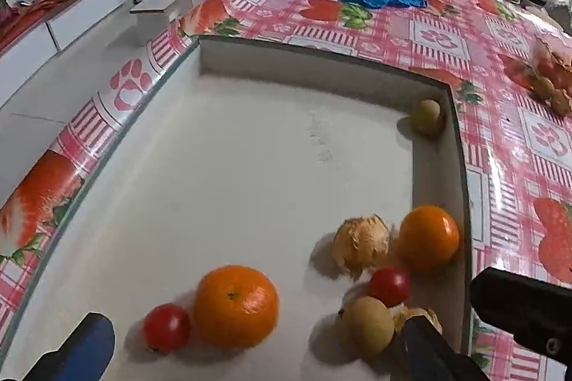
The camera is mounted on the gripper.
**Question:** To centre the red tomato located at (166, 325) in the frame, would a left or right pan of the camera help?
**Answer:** Left.

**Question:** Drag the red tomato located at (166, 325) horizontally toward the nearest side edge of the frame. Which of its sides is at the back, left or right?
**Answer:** Right.

